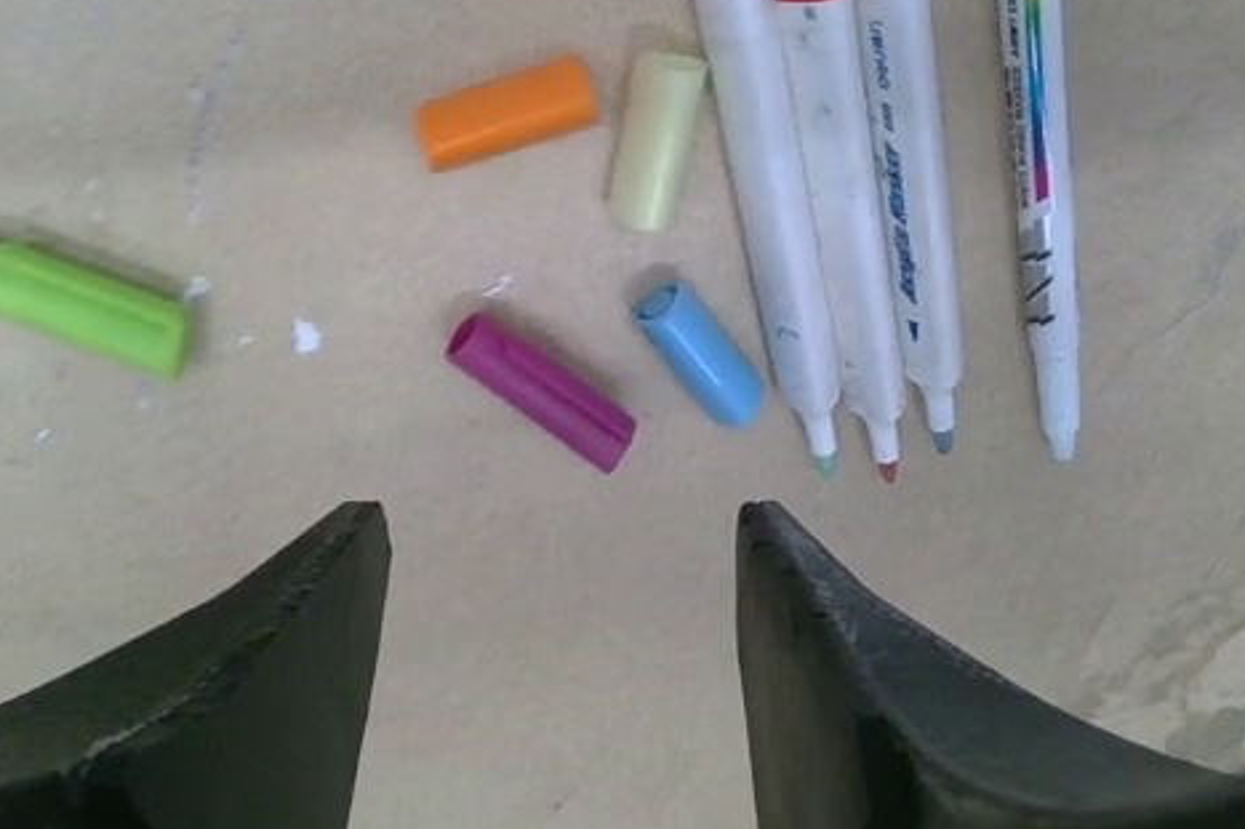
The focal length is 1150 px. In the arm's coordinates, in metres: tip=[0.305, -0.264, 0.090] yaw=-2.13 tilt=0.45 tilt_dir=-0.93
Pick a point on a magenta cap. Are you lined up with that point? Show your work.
Magenta cap: at (505, 361)
Spot straight below the gripper: (516, 295)
Error right in the image ≈ -0.004 m
Error up in the image ≈ -0.009 m
Image right, in the arm's axes = (cos(yaw), sin(yaw)) = (cos(-2.13), sin(-2.13)) = (-0.531, -0.848)
Image up, in the arm's axes = (-sin(yaw), cos(yaw)) = (0.848, -0.531)
Move = error right * image right + error up * image up = -0.004 * (-0.531, -0.848) + (-0.009) * (0.848, -0.531) = (-0.006, 0.008) m
New position = tip + move = (0.305, -0.264) + (-0.006, 0.008) = (0.299, -0.256) m
Length of the move = sqrt((-0.006)^2 + 0.008^2) = 0.010 m
Lined up (within 0.02 m)? 0.010 < 0.02, so yes
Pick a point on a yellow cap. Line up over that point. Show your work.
Yellow cap: at (670, 75)
Spot straight below the gripper: (516, 295)
Error right in the image ≈ 0.026 m
Error up in the image ≈ 0.043 m
Image right, in the arm's axes = (cos(yaw), sin(yaw)) = (cos(-2.13), sin(-2.13)) = (-0.531, -0.848)
Image up, in the arm's axes = (-sin(yaw), cos(yaw)) = (0.848, -0.531)
Move = error right * image right + error up * image up = 0.026 * (-0.531, -0.848) + 0.043 * (0.848, -0.531) = (0.023, -0.045) m
New position = tip + move = (0.305, -0.264) + (0.023, -0.045) = (0.328, -0.309) m
Length of the move = sqrt(0.023^2 + (-0.045)^2) = 0.051 m
Lined up to begin with (within 0.02 m)? 0.051 >= 0.02, so no
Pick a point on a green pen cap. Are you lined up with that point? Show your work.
Green pen cap: at (9, 281)
Spot straight below the gripper: (516, 295)
Error right in the image ≈ -0.086 m
Error up in the image ≈ 0.012 m
Image right, in the arm's axes = (cos(yaw), sin(yaw)) = (cos(-2.13), sin(-2.13)) = (-0.531, -0.848)
Image up, in the arm's axes = (-sin(yaw), cos(yaw)) = (0.848, -0.531)
Move = error right * image right + error up * image up = -0.086 * (-0.531, -0.848) + 0.012 * (0.848, -0.531) = (0.056, 0.067) m
New position = tip + move = (0.305, -0.264) + (0.056, 0.067) = (0.361, -0.197) m
Length of the move = sqrt(0.056^2 + 0.067^2) = 0.087 m
Lined up (within 0.02 m)? 0.087 >= 0.02, so no
